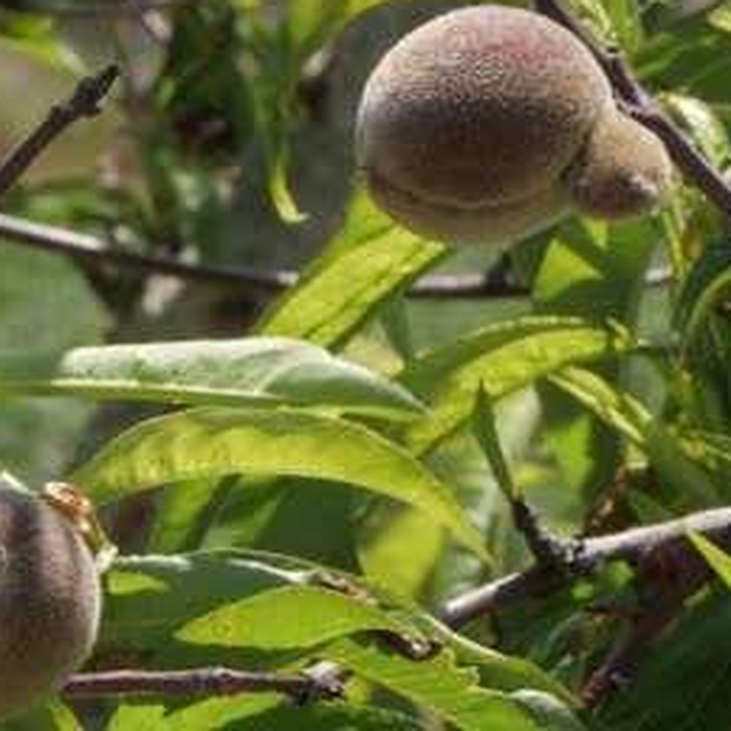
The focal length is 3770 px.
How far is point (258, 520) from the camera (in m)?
0.810
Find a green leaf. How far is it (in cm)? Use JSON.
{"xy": [153, 379], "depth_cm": 65.0}
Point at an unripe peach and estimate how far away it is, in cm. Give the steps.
Position in the image: (484, 125)
Edges: (362, 176), (605, 77)
Apparent span = sqrt((605 - 362)**2 + (176 - 77)**2) = 262 px
Physical span ~ 4.9 cm
Depth = focal length * physical span / apparent span = 3770 * 4.9 / 262 = 70.5 cm
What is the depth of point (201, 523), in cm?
79.5
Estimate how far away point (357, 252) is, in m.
0.825
